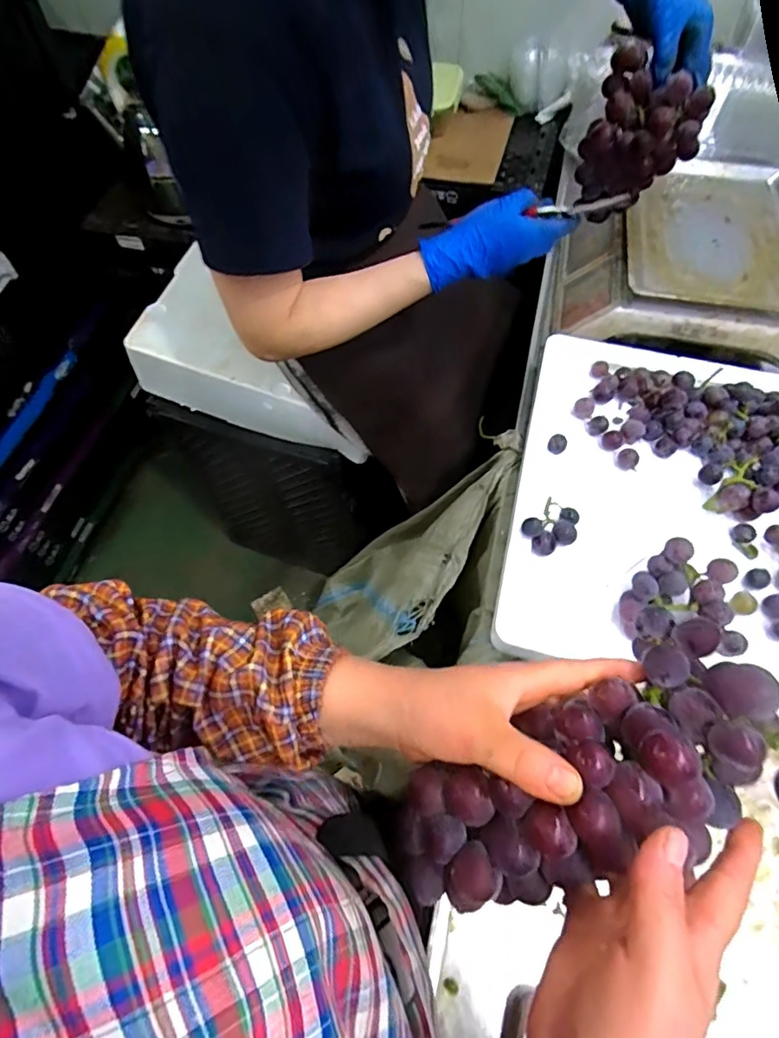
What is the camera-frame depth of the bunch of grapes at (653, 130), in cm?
60.0
